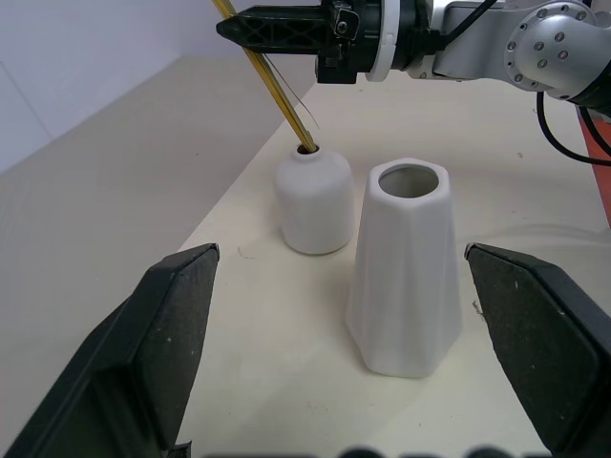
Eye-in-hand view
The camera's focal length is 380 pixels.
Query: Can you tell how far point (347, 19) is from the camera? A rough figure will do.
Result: 24 centimetres
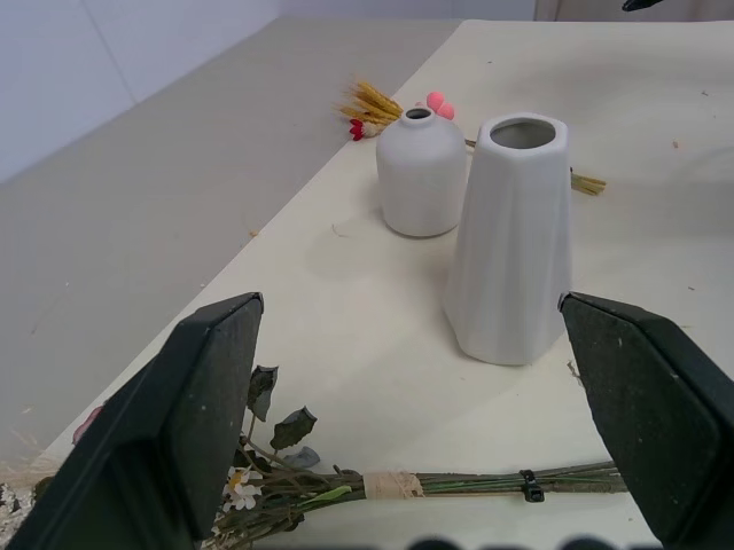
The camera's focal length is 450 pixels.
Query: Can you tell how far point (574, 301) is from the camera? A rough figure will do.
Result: 10 centimetres
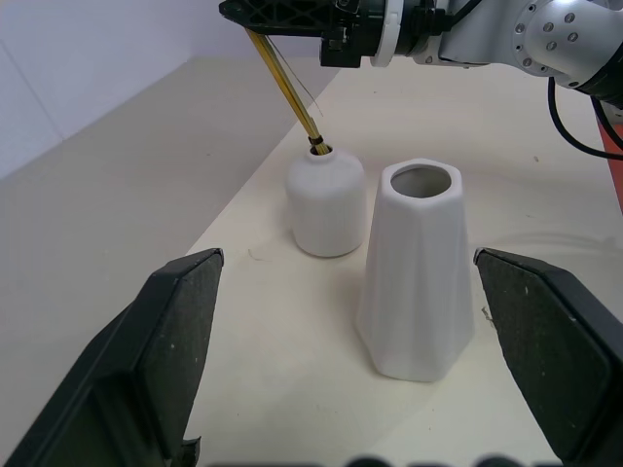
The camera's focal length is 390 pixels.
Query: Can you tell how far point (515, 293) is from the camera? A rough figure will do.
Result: 8 centimetres
